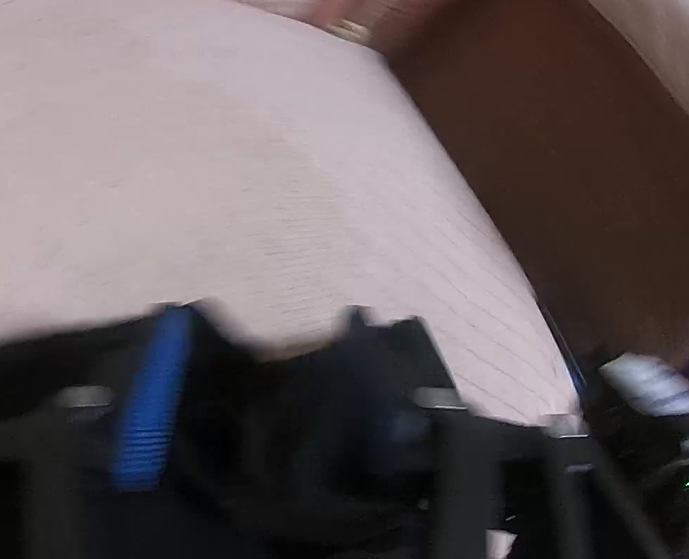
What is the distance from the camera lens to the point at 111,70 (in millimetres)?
241

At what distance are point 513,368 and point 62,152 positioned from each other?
0.417m

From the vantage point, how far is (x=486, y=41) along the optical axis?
61.2 cm

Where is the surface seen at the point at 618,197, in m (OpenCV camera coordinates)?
(0.388, -0.094, 0.509)

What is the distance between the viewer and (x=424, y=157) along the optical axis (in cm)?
54.3

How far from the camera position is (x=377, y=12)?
2.005 ft

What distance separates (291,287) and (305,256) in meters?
0.031

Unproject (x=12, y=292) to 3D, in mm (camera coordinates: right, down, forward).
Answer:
(-137, 10, 142)

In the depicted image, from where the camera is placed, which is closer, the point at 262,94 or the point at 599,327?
the point at 262,94

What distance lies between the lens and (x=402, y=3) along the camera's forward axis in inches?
24.00

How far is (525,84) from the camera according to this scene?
58.1 cm

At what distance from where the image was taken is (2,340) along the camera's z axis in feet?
0.432

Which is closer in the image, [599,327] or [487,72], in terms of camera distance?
[599,327]

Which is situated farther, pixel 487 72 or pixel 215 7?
pixel 487 72

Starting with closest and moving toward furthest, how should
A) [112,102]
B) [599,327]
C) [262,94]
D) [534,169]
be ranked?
1. [112,102]
2. [262,94]
3. [599,327]
4. [534,169]

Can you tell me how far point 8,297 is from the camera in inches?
5.53

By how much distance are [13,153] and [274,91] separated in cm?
25.7

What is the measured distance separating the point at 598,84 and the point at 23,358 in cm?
68.7

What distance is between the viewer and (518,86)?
58.8cm

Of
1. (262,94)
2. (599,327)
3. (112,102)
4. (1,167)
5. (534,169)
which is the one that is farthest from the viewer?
(534,169)

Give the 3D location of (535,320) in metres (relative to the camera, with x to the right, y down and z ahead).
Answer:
(0.244, 0.058, 0.514)

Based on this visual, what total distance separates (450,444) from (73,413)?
6.8cm

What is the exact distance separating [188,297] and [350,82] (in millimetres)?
417
